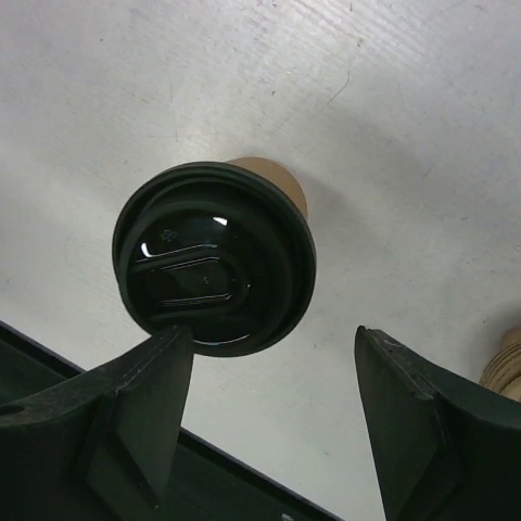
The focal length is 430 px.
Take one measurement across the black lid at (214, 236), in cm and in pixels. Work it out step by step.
True size ≈ 8.1 cm
Endpoints: (214, 163), (214, 355)
Apparent size = 355 - 163 = 192 px
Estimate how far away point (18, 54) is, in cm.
26.0
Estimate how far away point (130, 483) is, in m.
0.09
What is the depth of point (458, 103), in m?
0.23
